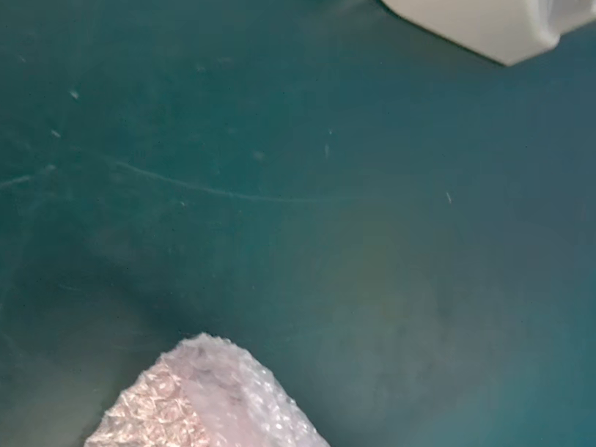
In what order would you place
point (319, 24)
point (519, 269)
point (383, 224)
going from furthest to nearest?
point (519, 269) → point (383, 224) → point (319, 24)

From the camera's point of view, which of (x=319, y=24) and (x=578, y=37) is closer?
(x=319, y=24)

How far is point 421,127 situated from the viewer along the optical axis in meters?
0.25

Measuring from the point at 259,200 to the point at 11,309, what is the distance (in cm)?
9.8

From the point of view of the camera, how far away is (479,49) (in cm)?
25.8

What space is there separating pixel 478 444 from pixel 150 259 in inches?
9.22

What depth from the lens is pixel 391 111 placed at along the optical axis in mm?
240

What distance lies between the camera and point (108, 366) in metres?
0.16

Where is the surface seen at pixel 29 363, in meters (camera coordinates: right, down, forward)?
(-0.086, 0.041, 0.142)

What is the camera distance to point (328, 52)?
8.49 inches

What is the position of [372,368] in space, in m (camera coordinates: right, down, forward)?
(0.035, 0.067, 0.240)

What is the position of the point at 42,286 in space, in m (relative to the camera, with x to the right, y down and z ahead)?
(-0.081, 0.019, 0.145)

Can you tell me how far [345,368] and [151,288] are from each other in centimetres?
10.4

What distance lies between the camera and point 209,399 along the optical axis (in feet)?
0.51

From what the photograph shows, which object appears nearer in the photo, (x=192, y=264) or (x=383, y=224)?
(x=192, y=264)

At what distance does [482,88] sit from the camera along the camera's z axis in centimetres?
28.1

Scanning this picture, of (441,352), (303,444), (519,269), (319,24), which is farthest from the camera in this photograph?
(519,269)

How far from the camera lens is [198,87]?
0.18 meters

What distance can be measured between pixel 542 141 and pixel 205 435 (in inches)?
10.06

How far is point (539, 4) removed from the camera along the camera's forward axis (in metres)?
0.23

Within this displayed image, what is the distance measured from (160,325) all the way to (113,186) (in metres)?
0.05

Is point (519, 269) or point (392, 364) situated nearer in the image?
point (392, 364)

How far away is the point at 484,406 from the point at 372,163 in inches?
6.36
